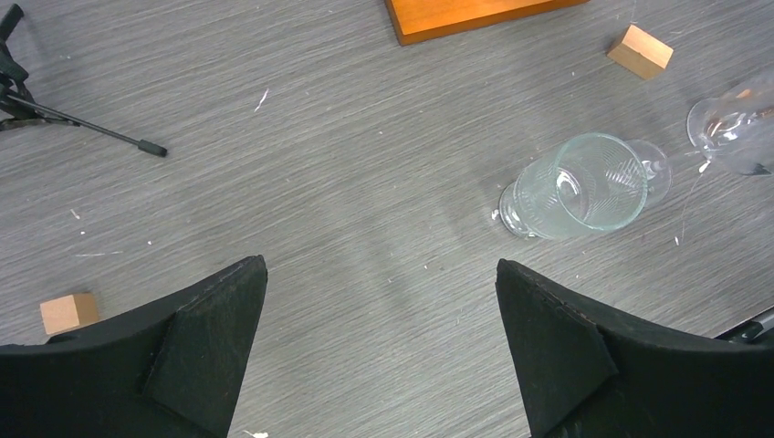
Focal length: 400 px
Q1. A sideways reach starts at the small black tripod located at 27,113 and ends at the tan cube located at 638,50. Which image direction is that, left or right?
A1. Right.

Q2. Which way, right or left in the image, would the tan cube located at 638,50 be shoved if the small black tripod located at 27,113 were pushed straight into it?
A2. Right.

